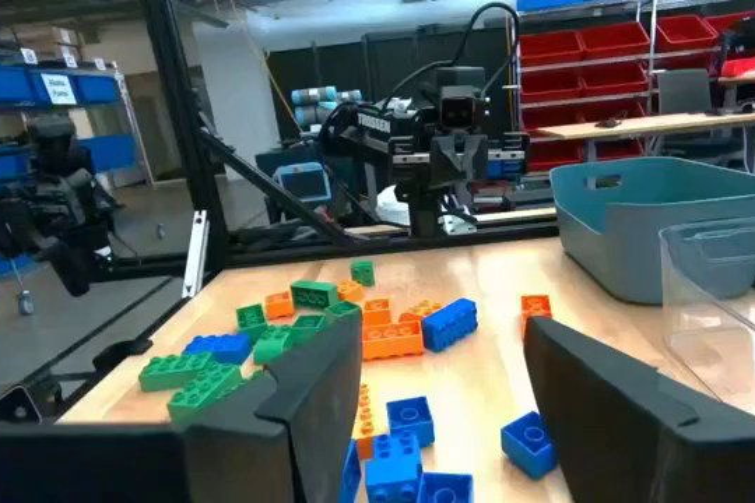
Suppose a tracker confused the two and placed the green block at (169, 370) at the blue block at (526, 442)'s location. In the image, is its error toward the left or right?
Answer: right
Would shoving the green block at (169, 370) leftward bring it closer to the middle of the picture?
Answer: no
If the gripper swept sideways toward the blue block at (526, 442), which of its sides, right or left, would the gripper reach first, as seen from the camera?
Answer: left
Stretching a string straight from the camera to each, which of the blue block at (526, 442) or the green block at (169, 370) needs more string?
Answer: the green block
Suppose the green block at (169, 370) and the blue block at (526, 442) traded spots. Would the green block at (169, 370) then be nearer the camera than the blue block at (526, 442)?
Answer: yes
